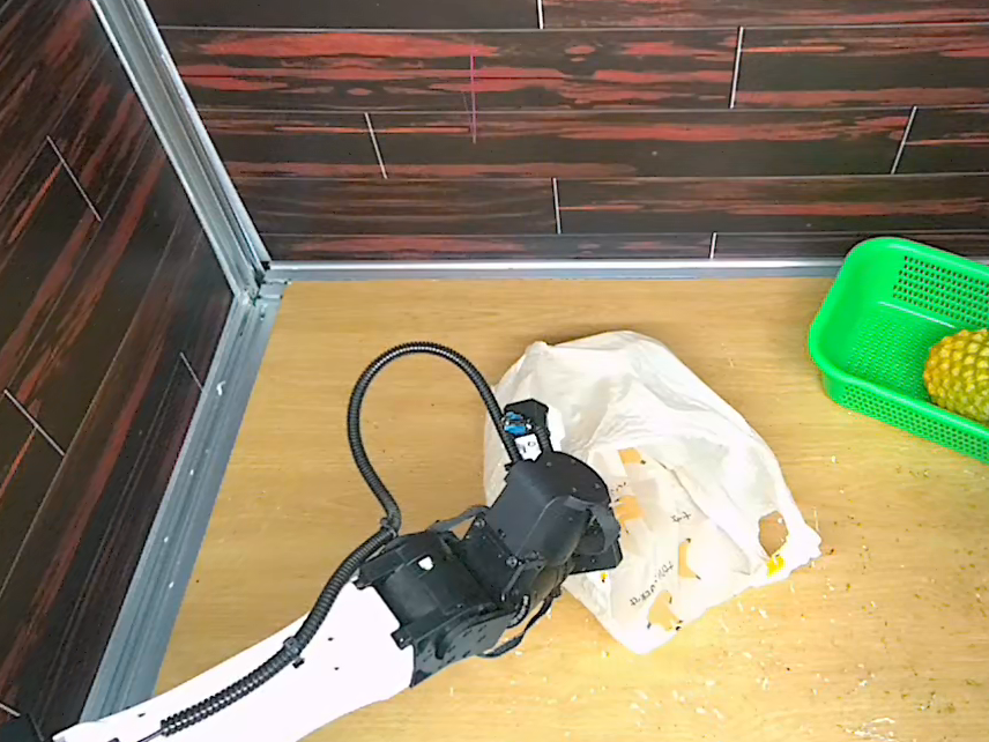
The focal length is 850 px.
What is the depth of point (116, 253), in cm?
94.9
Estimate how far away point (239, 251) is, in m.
1.205
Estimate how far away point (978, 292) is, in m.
1.112
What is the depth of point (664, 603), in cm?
87.0
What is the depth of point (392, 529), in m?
0.581
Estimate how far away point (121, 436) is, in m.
0.960
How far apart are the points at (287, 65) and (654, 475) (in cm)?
64.8
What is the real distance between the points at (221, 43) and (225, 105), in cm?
8.3
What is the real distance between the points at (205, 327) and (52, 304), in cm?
32.2
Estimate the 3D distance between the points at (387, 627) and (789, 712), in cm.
49.9
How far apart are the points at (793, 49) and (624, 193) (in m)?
0.299
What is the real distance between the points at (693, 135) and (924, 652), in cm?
65.7
